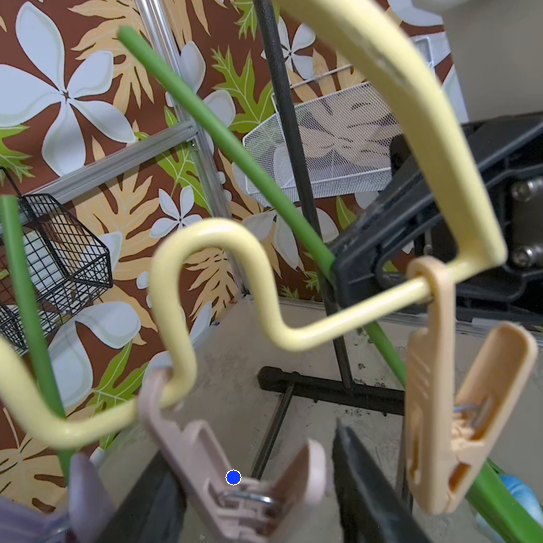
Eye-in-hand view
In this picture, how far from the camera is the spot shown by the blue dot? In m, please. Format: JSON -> {"answer_m": 0.089}
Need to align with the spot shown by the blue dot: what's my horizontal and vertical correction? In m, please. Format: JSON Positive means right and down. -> {"right_m": -0.008, "down_m": 0.001}
